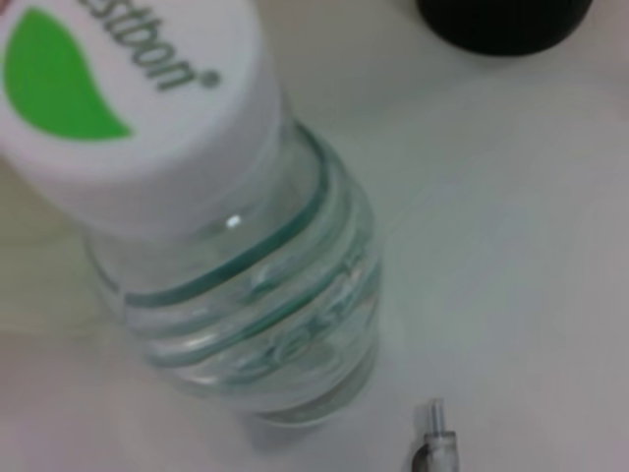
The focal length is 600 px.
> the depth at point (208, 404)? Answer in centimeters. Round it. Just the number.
23
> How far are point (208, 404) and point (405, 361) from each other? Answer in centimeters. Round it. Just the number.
8
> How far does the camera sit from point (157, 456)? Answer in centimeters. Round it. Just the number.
22
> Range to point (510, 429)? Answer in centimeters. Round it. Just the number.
21
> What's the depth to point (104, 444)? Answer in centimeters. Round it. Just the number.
23
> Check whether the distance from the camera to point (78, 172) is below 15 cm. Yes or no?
Yes.
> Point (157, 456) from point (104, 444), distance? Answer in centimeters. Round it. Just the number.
2
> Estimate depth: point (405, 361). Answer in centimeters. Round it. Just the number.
22
